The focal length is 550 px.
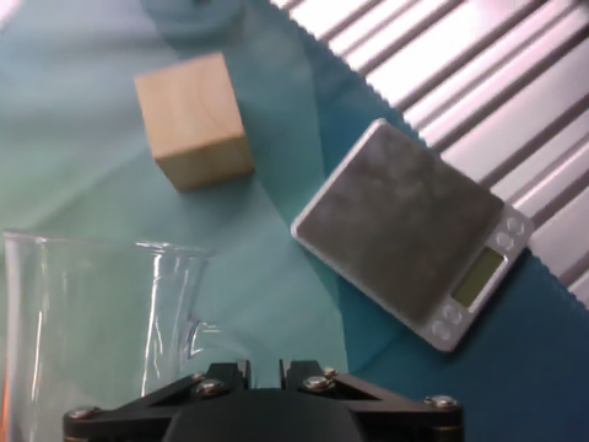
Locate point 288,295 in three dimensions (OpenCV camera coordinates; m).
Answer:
(-0.004, 0.049, 0.368)

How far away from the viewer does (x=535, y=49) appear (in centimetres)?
41.8

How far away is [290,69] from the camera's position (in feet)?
1.36

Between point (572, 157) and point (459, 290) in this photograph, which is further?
point (572, 157)

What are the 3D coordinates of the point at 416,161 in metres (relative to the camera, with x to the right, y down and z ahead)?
(0.082, -0.040, 0.376)

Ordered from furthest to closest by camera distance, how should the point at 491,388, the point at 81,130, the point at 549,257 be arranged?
the point at 81,130 → the point at 549,257 → the point at 491,388

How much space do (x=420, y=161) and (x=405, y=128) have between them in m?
0.03

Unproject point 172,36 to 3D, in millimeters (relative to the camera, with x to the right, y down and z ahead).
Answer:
(-95, -143, 426)

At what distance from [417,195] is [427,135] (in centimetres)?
5.6

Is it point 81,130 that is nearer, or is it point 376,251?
point 376,251

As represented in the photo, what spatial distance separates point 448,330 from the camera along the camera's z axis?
348 millimetres

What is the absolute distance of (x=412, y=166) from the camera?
14.78 inches

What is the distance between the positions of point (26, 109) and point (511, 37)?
369mm

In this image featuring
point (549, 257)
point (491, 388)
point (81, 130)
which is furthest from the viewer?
point (81, 130)

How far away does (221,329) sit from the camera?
0.36 metres

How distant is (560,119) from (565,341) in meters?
0.15

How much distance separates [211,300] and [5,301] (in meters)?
0.14

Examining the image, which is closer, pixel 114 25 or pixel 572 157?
pixel 572 157

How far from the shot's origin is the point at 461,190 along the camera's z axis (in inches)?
14.55

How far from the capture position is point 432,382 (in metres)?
0.35

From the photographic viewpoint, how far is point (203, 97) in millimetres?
353

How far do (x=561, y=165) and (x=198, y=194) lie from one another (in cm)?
25.3

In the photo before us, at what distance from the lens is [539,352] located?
35.4cm
